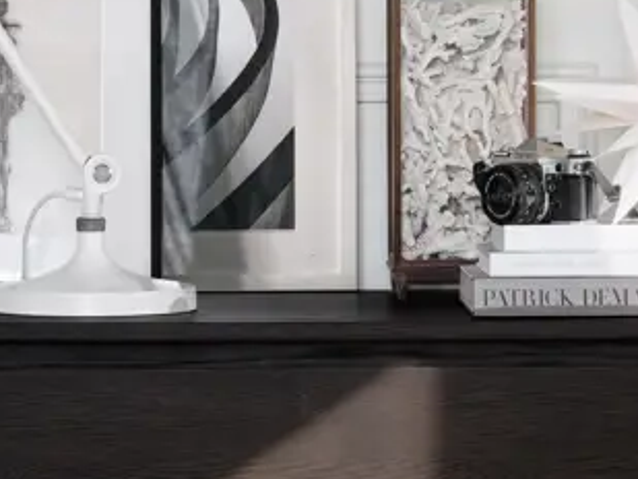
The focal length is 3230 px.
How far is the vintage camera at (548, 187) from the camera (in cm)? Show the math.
Opposite edges: (473, 185), (602, 179)
Real size ≈ 13.3 cm
Apparent size = √((602 − 473)² + (185 − 179)²) = 129 px
Distance = focal length × real size ÷ apparent size = 3230 × 13.3 ÷ 129 = 333.0 cm
